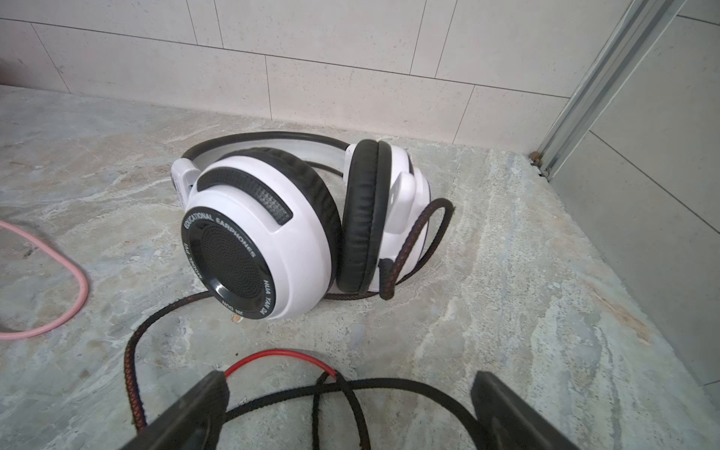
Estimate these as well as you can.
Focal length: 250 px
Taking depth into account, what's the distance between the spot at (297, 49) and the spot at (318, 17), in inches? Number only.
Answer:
1.9
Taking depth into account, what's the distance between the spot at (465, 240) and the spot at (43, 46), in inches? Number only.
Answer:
25.4
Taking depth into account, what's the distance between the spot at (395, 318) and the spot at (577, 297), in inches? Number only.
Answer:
6.7
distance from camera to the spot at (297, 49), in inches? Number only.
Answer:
14.2
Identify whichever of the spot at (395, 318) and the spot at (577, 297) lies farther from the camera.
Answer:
spot at (577, 297)
